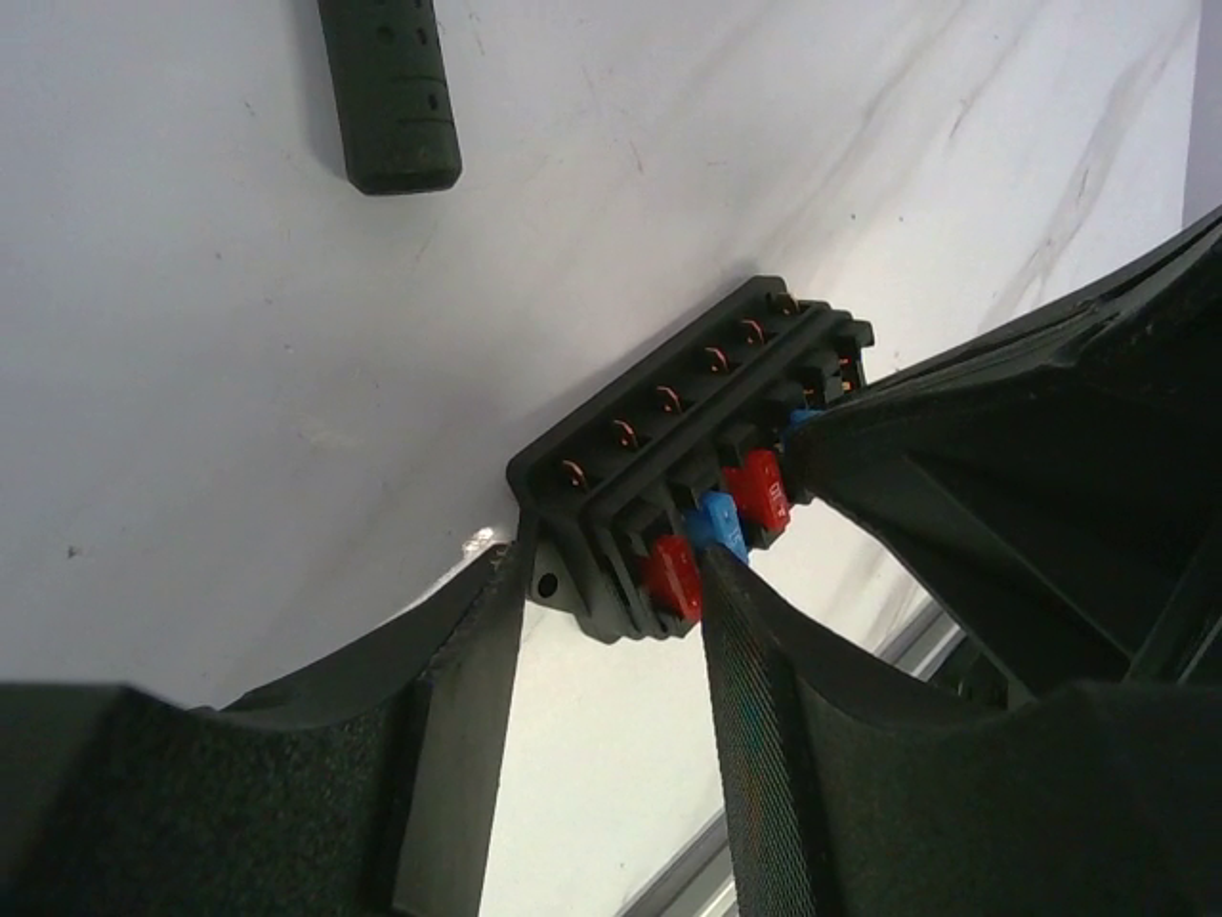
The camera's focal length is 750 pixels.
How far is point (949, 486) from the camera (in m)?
0.13
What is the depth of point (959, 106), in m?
0.26
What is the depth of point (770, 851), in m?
0.08
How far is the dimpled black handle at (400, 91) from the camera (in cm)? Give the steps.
True span ≈ 1.8 cm
Edges: (336, 103), (445, 84)
Apparent span = √((445 − 336)² + (103 − 84)²) = 111 px
Distance = focal length × true span / apparent span = 750 × 1.8 / 111 = 12.2 cm
